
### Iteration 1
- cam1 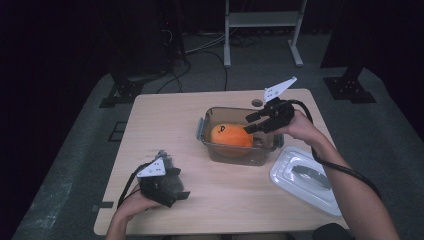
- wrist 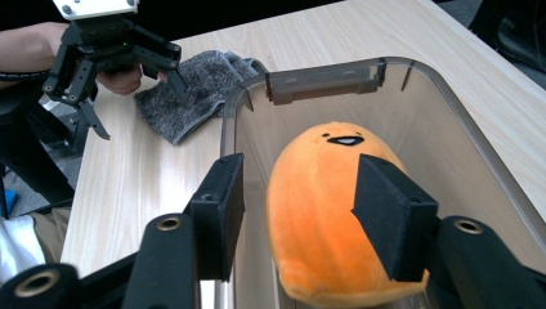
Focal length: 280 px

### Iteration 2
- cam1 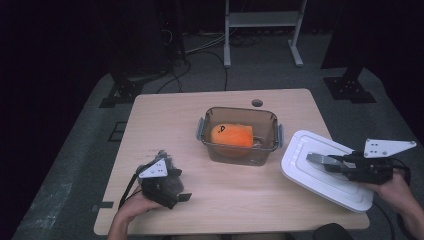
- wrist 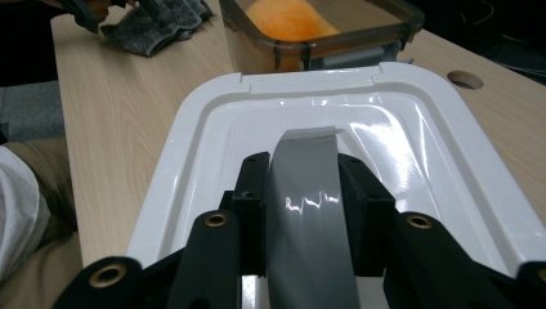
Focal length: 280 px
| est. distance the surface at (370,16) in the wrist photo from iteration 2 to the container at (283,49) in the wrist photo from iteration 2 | 6.5 in. |
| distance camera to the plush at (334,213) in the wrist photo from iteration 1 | 6.9 in. |
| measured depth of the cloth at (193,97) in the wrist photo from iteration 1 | 15.0 in. |
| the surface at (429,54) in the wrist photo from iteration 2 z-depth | 18.1 in. |
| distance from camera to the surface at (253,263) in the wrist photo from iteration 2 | 3.0 in. |
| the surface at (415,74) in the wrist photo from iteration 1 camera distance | 8.8 in. |
